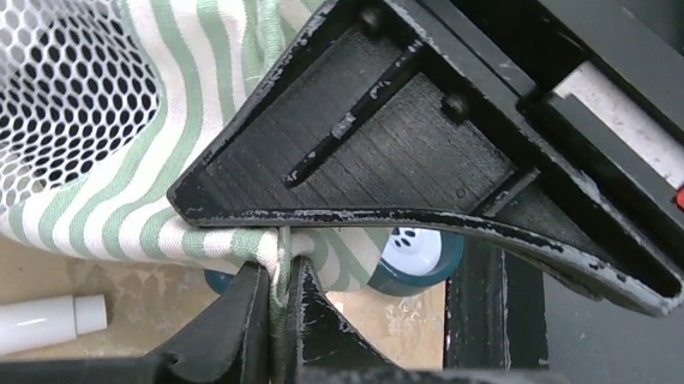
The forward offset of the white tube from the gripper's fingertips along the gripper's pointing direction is 6 centimetres.
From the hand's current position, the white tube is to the left.
